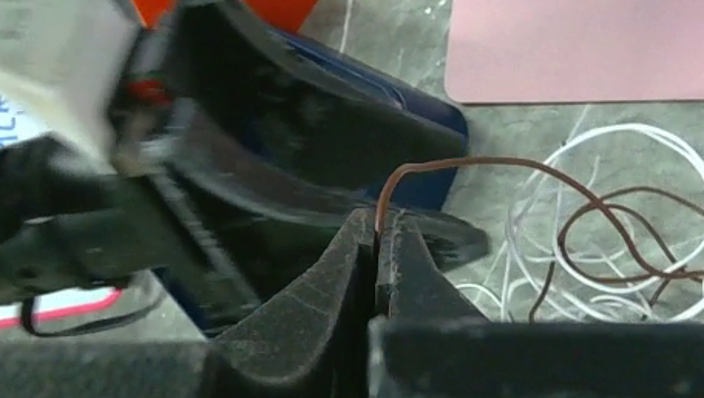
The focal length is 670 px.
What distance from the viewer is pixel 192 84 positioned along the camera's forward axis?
0.22 metres

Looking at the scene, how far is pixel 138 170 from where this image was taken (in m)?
0.19

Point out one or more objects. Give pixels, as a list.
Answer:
- brown cable (609,213)

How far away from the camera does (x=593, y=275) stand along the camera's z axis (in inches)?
12.09

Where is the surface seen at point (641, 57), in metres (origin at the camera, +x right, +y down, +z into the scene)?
(0.135, -0.066, 0.297)

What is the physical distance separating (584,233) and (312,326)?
25.6 cm

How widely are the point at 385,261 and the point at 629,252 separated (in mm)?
222

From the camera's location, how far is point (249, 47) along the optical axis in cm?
23.6

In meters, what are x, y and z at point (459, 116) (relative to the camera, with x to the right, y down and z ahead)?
(0.059, -0.046, 0.362)

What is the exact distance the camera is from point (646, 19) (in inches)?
11.70

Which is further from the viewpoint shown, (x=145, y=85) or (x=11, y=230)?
(x=11, y=230)

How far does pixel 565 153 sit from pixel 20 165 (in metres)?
0.23

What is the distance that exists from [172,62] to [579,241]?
204mm

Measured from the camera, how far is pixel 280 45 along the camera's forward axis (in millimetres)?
250

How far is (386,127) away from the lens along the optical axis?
10.41 inches

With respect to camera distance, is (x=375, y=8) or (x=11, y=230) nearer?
(x=11, y=230)

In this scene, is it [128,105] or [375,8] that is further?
[375,8]

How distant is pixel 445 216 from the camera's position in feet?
0.79
